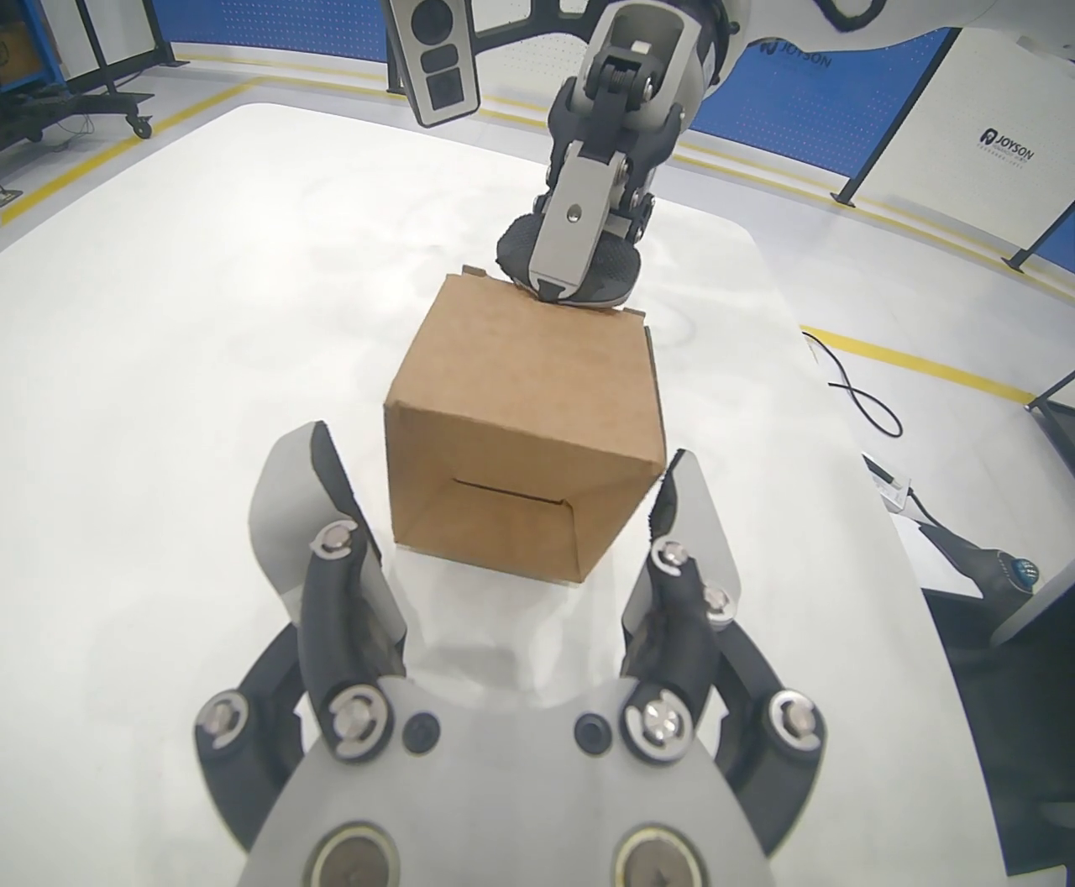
Give me the width of the carton, please.
Answer:
approximately 0.078 m
The carton is how far from the camera?
Answer:
approximately 0.116 m
